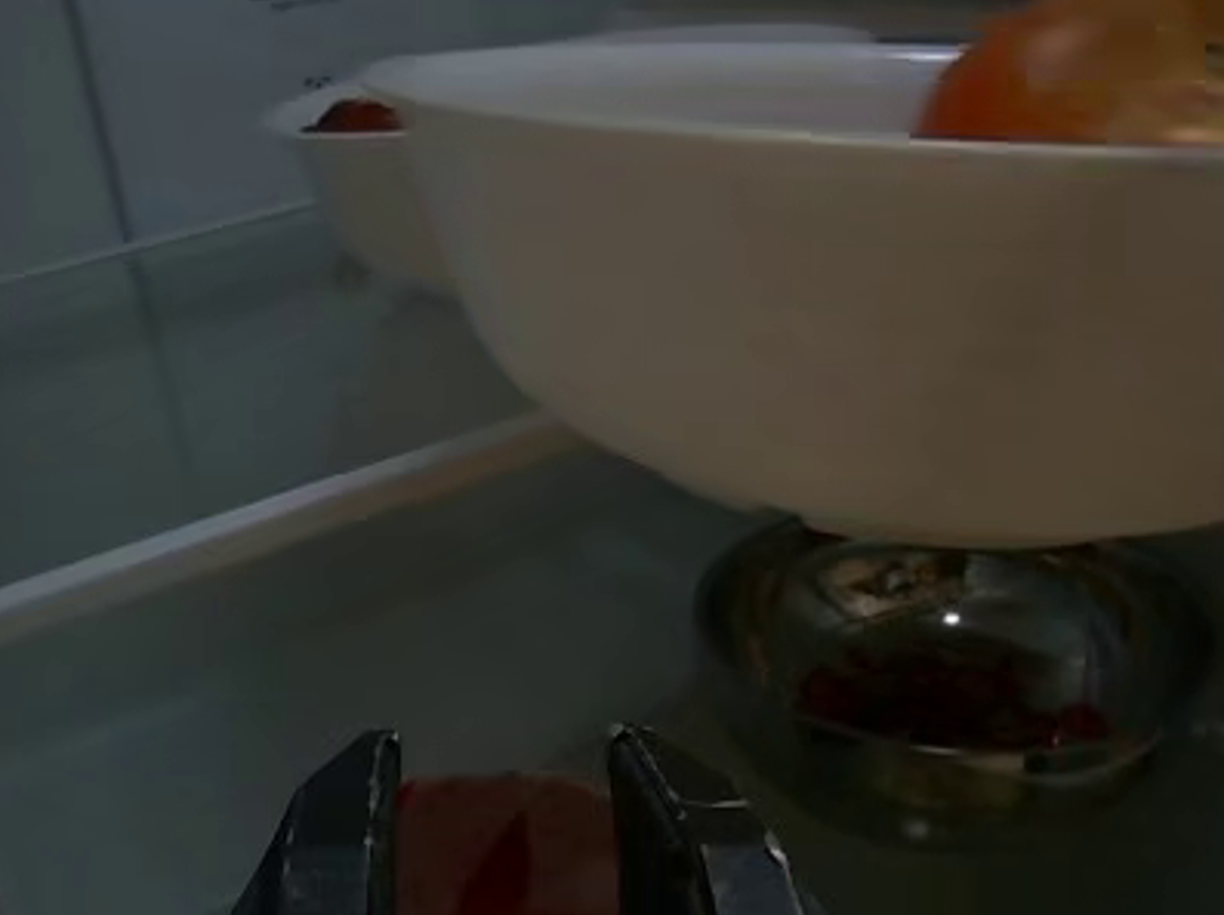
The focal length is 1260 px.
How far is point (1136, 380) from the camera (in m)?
0.147
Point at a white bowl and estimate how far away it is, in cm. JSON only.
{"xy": [843, 321], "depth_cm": 15.0}
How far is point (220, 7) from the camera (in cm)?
46.4
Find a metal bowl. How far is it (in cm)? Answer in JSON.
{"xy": [932, 697], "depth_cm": 47.4}
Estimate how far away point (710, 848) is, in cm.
8.3
